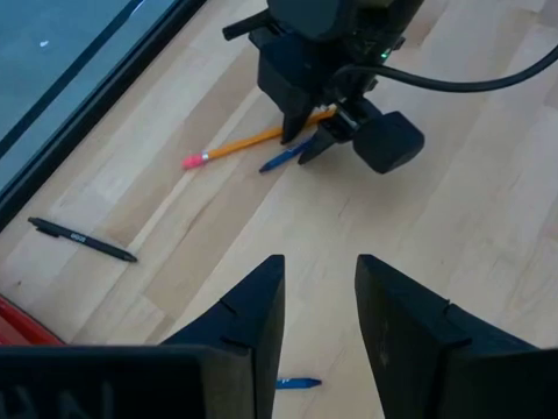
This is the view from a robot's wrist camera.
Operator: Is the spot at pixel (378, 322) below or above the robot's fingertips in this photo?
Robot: The spot at pixel (378, 322) appears below the robot's fingertips in the photo.
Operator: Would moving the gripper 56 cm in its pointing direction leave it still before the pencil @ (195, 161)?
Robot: no
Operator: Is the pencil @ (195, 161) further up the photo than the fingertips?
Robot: Yes.
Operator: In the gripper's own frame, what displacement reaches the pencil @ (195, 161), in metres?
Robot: It's 0.111 m left, 0.033 m down and 0.314 m forward in the gripper's frame.
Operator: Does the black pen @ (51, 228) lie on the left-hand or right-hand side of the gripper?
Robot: Left.
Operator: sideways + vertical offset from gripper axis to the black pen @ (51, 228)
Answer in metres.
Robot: It's 0.268 m left and 0.101 m down.
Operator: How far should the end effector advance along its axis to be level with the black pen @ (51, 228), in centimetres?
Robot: Roughly 28.1 cm.
